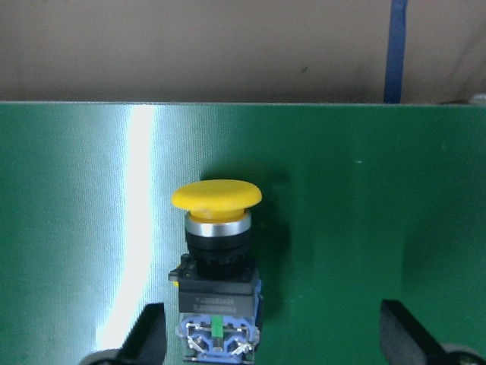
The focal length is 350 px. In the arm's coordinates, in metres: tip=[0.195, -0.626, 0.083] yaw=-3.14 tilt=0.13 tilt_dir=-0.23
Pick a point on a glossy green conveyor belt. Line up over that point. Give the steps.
Glossy green conveyor belt: pixel (365, 190)
Where the gripper would land: (272, 293)
Error right in the image ≈ 0.044 m
Error up in the image ≈ 0.053 m
Image right, in the arm's axes = (cos(yaw), sin(yaw)) = (cos(-3.14), sin(-3.14)) = (-1.000, -0.002)
Image up, in the arm's axes = (-sin(yaw), cos(yaw)) = (0.002, -1.000)
Move = error right × image right + error up × image up = 0.044 × (-1.000, -0.002) + 0.053 × (0.002, -1.000) = (-0.044, -0.053) m
New position = tip + move = (0.195, -0.626) + (-0.044, -0.053) = (0.151, -0.679) m
Length of the move = √((-0.044)² + (-0.053)²) = 0.069 m
Lined up already (within 0.02 m)? 0.069 ≥ 0.02, so no
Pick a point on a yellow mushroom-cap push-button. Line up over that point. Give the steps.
Yellow mushroom-cap push-button: pixel (216, 242)
Where the gripper would land: (272, 293)
Error right in the image ≈ -0.021 m
Error up in the image ≈ 0.034 m
Image right, in the arm's axes = (cos(yaw), sin(yaw)) = (cos(-3.14), sin(-3.14)) = (-1.000, -0.002)
Image up, in the arm's axes = (-sin(yaw), cos(yaw)) = (0.002, -1.000)
Move = error right × image right + error up × image up = -0.021 × (-1.000, -0.002) + 0.034 × (0.002, -1.000) = (0.021, -0.034) m
New position = tip + move = (0.195, -0.626) + (0.021, -0.034) = (0.216, -0.660) m
Length of the move = √(0.021² + (-0.034)²) = 0.040 m
Lined up already (within 0.02 m)? 0.040 ≥ 0.02, so no
